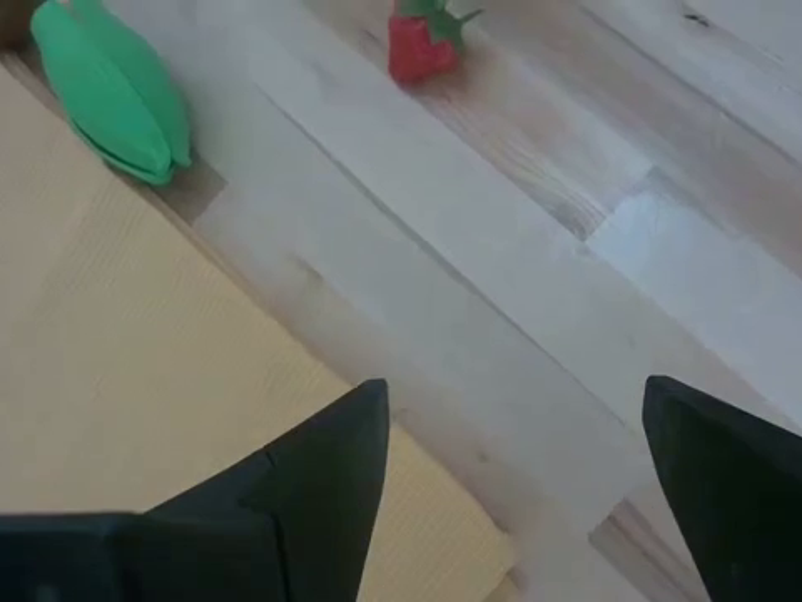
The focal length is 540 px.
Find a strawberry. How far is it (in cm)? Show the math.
Position in the image: (425, 27)
Edge pixels: (390, 42), (461, 42)
Apparent size = 461 - 390 = 71 px
True size: about 3.0 cm
Depth = focal length * true size / apparent size = 540 * 3.0 / 71 = 22.8 cm
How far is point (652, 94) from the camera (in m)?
0.23
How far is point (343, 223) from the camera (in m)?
0.25
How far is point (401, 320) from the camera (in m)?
0.24
